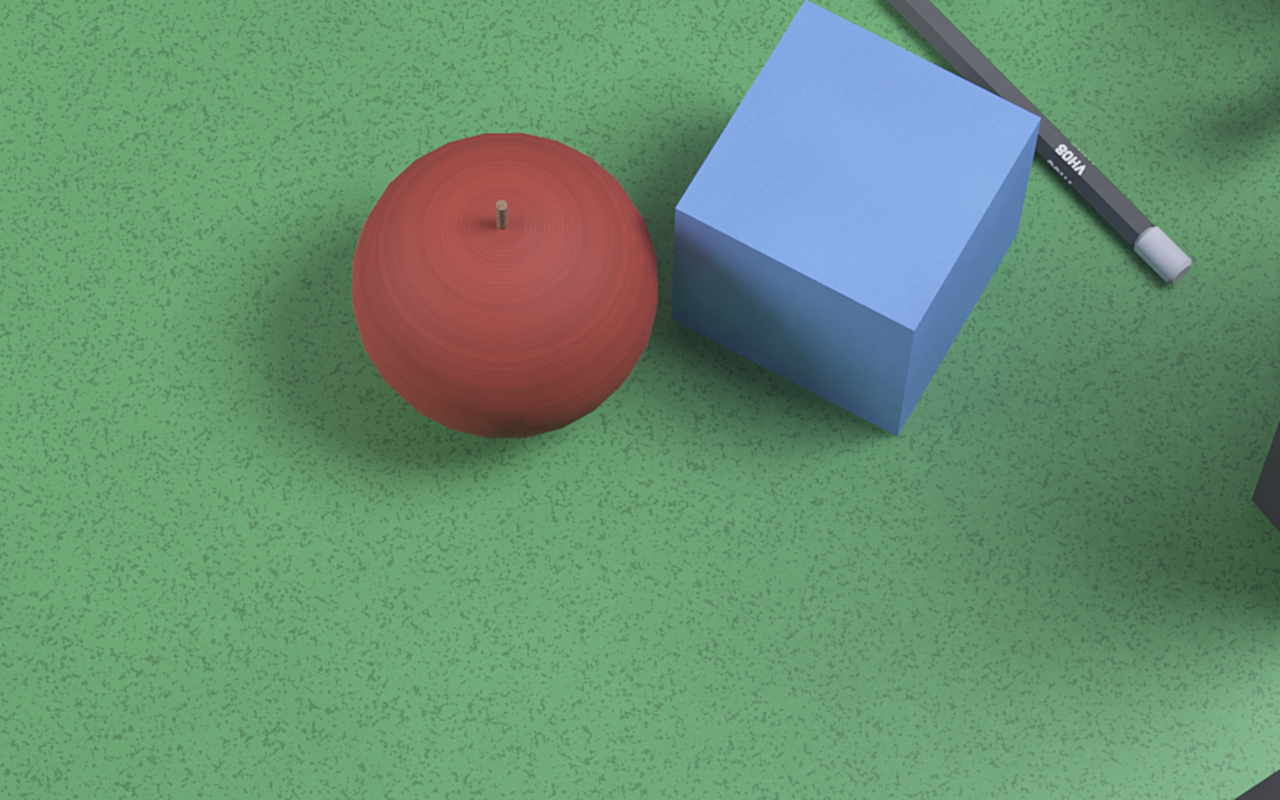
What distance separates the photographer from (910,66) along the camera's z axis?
3.361ft

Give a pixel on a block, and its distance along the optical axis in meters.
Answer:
(851, 216), 1.010 meters

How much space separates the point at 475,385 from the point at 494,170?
0.05 meters

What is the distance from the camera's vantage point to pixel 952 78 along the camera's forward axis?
3.358ft

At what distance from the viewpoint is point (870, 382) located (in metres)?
1.04

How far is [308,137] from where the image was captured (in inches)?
42.68

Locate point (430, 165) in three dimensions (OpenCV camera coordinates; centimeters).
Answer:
(-4.7, -5.3, 101.9)

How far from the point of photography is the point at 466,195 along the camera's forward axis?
3.306 ft

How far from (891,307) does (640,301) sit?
0.06 m

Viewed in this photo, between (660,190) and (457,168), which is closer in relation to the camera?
(457,168)

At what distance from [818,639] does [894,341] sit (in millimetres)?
75

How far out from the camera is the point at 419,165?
1.02 meters

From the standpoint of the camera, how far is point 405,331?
1008 millimetres

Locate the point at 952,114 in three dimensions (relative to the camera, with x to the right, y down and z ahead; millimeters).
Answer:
(71, -65, 1020)

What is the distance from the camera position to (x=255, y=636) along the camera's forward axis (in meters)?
1.03

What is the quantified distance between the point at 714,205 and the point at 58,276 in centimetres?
16.6
